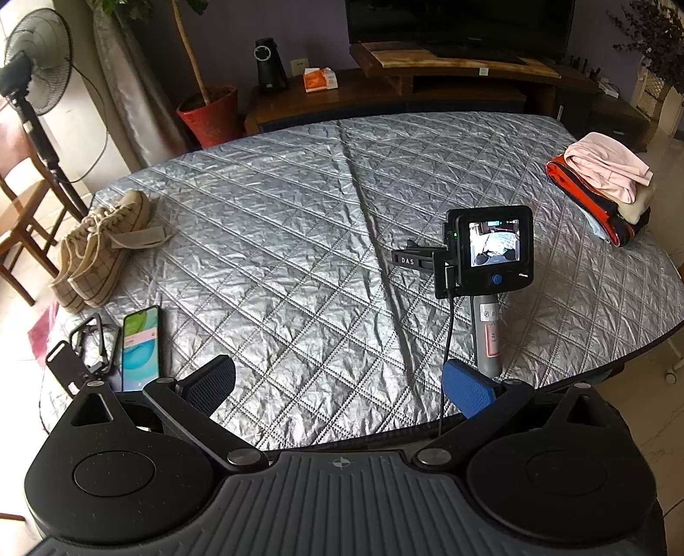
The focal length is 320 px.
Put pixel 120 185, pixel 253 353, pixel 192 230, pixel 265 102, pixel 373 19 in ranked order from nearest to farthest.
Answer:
pixel 253 353
pixel 192 230
pixel 120 185
pixel 373 19
pixel 265 102

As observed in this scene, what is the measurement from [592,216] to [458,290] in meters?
0.392

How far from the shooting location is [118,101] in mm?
922

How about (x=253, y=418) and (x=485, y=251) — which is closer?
(x=485, y=251)

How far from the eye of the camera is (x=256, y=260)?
1.614ft

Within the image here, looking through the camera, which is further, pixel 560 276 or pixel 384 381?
pixel 560 276

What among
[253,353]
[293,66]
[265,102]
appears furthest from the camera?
[293,66]

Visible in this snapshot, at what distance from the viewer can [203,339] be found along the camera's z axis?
1.378ft

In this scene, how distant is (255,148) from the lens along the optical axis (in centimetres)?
68.7

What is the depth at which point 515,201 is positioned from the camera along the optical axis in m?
0.521

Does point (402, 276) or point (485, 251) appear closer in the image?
point (485, 251)

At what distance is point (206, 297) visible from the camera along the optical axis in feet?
1.518

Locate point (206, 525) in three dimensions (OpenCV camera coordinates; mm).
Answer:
(-23, 41, 39)

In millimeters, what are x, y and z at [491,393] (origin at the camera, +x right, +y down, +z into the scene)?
(53, 41, 100)

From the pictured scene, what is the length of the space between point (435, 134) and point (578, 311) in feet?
1.588

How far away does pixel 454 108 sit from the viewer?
42.23 inches

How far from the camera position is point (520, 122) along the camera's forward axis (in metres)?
0.691

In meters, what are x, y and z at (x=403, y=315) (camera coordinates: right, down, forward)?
(0.081, 0.049, 0.416)

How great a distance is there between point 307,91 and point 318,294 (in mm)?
1069

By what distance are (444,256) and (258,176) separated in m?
0.452

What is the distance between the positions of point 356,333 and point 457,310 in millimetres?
138

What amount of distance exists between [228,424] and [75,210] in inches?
54.60

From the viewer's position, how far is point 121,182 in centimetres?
71.3
